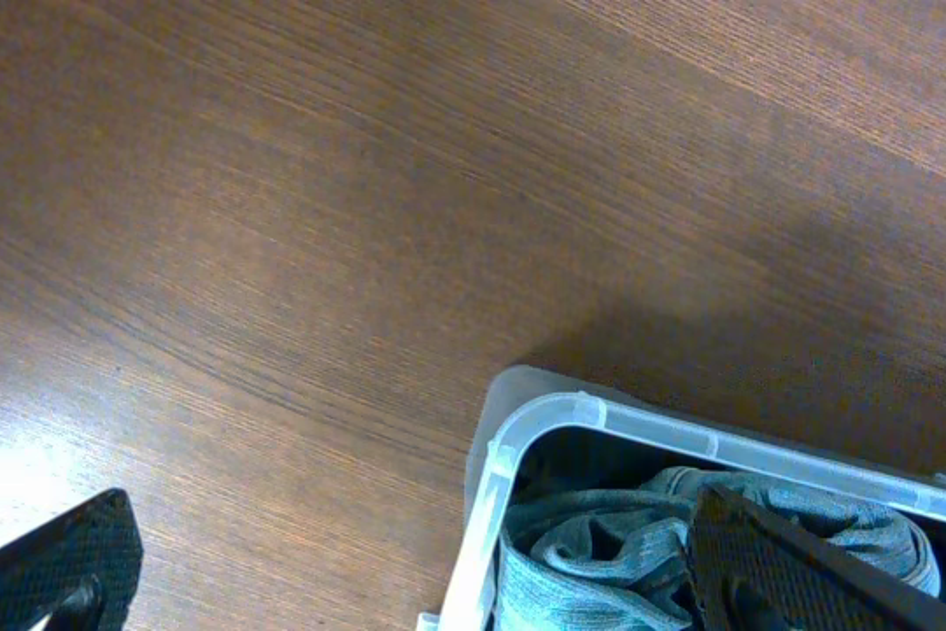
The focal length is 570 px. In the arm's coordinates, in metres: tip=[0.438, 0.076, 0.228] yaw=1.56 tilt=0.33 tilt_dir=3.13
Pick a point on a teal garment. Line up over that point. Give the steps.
Teal garment: at (589, 542)
Going straight down, the gripper lands at: (418, 323)
Error right in the image ≈ 0.069 m
Error up in the image ≈ -0.070 m
Image right, in the arm's axes = (cos(yaw), sin(yaw)) = (cos(1.56), sin(1.56)) = (0.011, 1.000)
Image up, in the arm's axes = (-sin(yaw), cos(yaw)) = (-1.000, 0.011)
Move = error right · image right + error up · image up = 0.069 · (0.011, 1.000) + (-0.070) · (-1.000, 0.011) = (0.071, 0.068) m
New position = tip + move = (0.438, 0.076) + (0.071, 0.068) = (0.509, 0.144) m
Length of the move = √(0.071² + 0.068²) = 0.098 m
Lined up before moving (within 0.02 m)? 0.098 ≥ 0.02, so no
